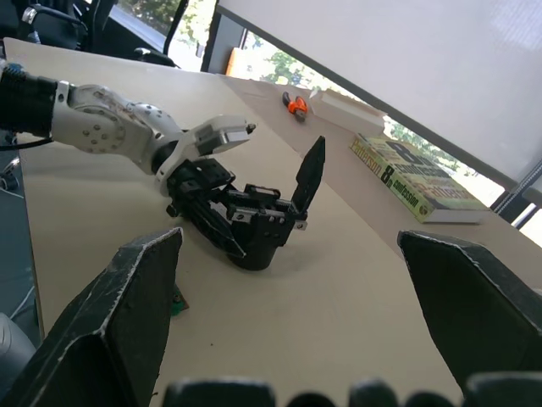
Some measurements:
Operator: Tell which is farther away: point (172, 257) or point (223, 275).
Robot: point (223, 275)
Operator: depth of point (421, 205)
Robot: 54.3 cm
Operator: From this vantage point, how far off is point (310, 118)?
Robot: 76.9 cm
